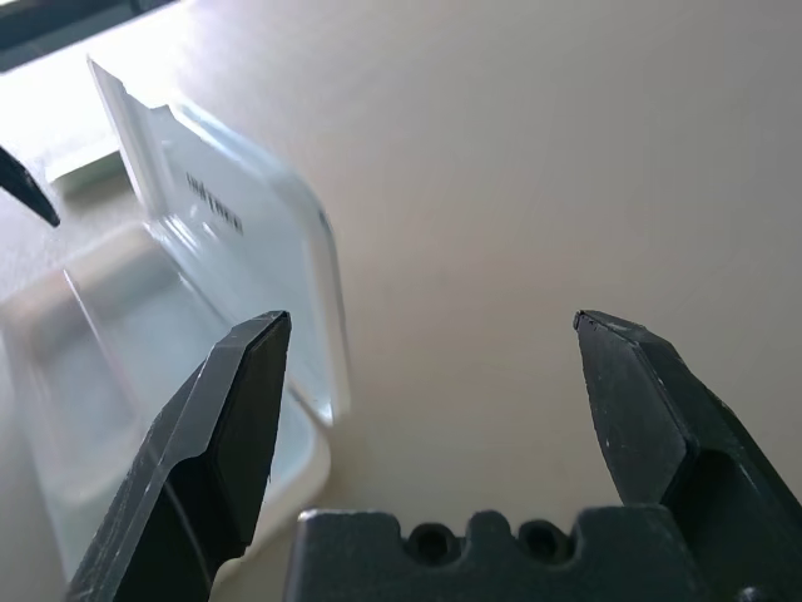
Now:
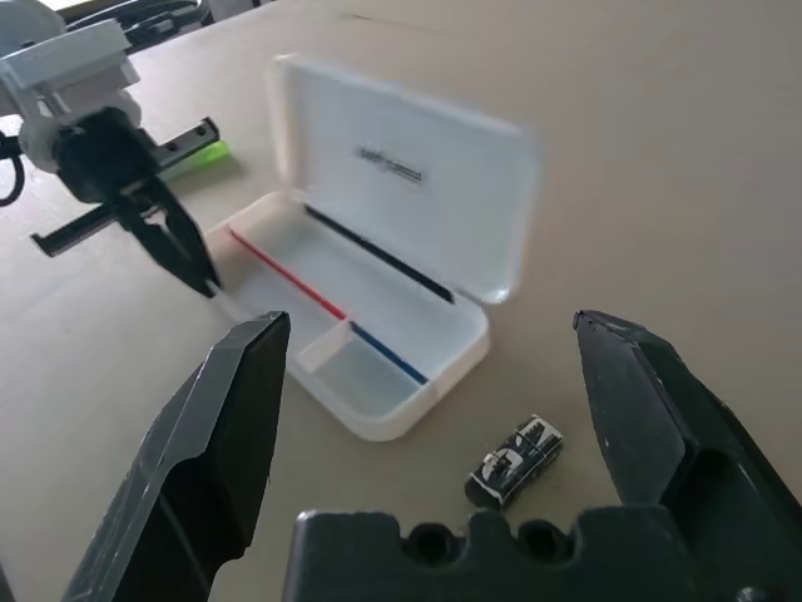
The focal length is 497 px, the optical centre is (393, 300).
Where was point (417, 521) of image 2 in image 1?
hidden
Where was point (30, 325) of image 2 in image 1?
out of view
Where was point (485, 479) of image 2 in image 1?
hidden
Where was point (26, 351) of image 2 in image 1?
out of view
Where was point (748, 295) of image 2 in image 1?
[760, 316]
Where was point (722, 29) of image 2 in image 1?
out of view
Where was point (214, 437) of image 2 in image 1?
on the gripper
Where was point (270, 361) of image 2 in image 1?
on the gripper
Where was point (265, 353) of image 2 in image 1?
on the gripper
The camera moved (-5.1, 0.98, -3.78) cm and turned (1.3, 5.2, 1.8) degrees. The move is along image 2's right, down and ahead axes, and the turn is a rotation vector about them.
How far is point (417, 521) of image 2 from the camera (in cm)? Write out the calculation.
Same point in image 1: hidden, so can't triangulate
Depth ~ 19.9 cm
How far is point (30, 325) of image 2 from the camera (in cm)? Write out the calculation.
Same point in image 1: out of view, so can't triangulate
Depth ~ 30.5 cm
